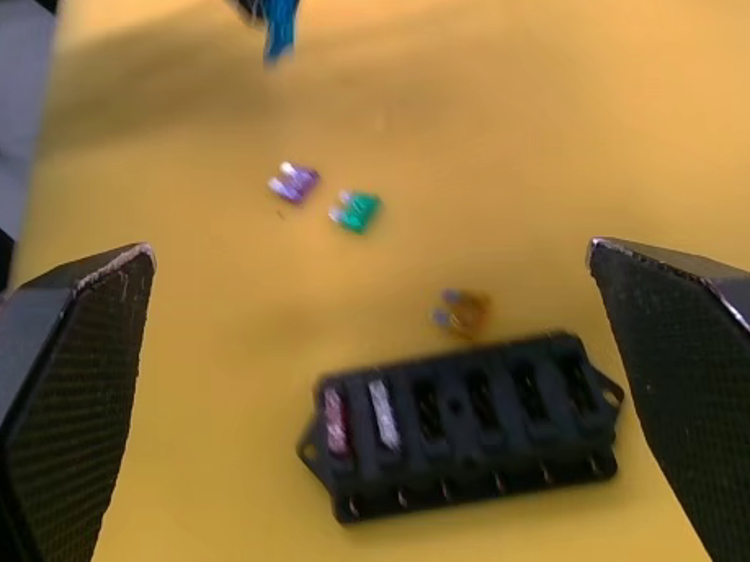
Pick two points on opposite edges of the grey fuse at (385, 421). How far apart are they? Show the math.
Actual size ≈ 2.2 cm
Opposite edges: (376, 379), (392, 449)
Size in the image = √((392 − 376)² + (449 − 379)²) = 72 px
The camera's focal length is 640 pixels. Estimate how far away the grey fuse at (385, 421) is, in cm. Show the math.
Depth = focal length × actual size ÷ size in the image = 640 × 2.2 ÷ 72 = 19.6 cm
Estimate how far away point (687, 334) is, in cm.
7.9
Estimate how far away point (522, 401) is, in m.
0.197
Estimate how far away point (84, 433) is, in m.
0.073
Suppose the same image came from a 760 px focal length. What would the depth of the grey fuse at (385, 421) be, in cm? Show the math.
Depth = focal length × actual size ÷ size in the image = 760 × 2.2 ÷ 72 = 23.2 cm
